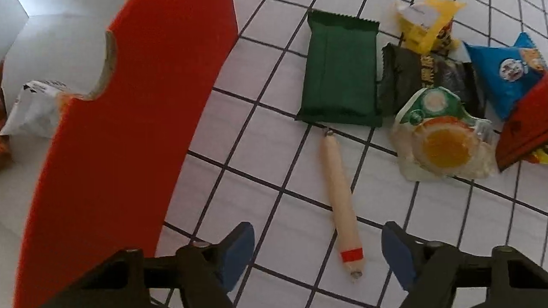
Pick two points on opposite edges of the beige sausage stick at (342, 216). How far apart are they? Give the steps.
Physical size ≈ 8.7 cm
Edge pixels: (326, 130), (355, 279)
Apparent size = √((355 − 326)² + (279 − 130)²) = 152 px
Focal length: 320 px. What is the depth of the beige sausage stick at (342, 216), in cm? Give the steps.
Depth = focal length × physical size / apparent size = 320 × 8.7 / 152 = 18.3 cm
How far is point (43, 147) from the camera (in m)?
0.17
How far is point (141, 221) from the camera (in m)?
0.14
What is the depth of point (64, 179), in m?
0.08
